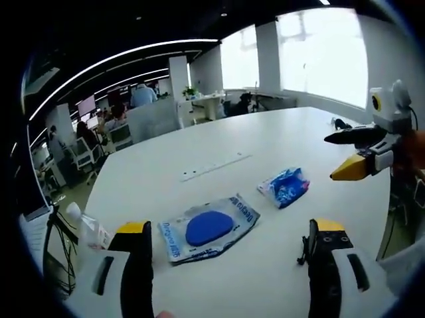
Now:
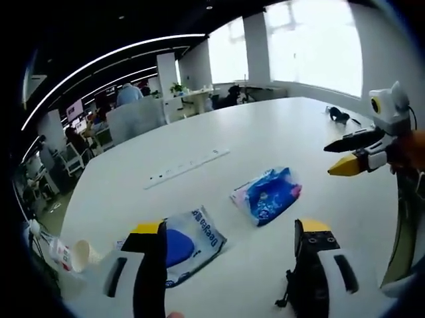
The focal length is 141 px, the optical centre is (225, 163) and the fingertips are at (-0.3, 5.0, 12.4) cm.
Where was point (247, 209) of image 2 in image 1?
[272, 196]
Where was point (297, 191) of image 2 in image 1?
[306, 186]
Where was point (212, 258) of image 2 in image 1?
[249, 229]
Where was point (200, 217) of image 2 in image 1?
[236, 201]
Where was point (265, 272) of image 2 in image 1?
[287, 239]
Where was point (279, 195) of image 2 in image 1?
[294, 187]
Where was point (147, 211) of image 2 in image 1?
[185, 199]
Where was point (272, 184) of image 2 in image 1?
[288, 179]
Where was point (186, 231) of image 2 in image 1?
[226, 212]
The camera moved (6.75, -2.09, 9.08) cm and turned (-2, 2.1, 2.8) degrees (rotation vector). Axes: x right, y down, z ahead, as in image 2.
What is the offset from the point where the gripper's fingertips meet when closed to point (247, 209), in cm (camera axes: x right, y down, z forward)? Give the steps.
Same point in image 1: (272, 196)
Lens distortion: small
Corrected for the turn = (272, 196) rotated by (2, -2.1, -2.8) degrees = (267, 188)
Shift in y = 188 − 209 = -21 px
Pixels from centre = 188 − 163 = 25 px
Depth = (focal length × move down − pixels from centre × move ahead) ÷ shift = (141 × (-2.09) − 25 × 9.08) ÷ (-21) = (-294.69 − 227) ÷ (-21) = -521.69 ÷ (-21) = 24.8 cm
Right of the camera ≈ 4.1 cm
Down from the camera ≈ 8.5 cm
Offset = (right, down, depth) − fingertips = (4.1, 8.5, 24.8) − (-0.3, 5.0, 12.4) = (4.4, 3.5, 12.4) cm
Is that point where the fingertips would close? no
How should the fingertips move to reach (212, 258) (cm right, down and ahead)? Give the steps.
Same point in image 1: (249, 229)
Lens distortion: too large to triangulate
Estimated depth ≈ 19.3 cm
Right of the camera ≈ -2.2 cm
Down from the camera ≈ 15.6 cm
Offset = (right, down, depth) − fingertips = (-2.2, 15.6, 19.3) − (-0.3, 5.0, 12.4) = (-1.9, 10.6, 6.9) cm
Is that point where the fingertips would close? no
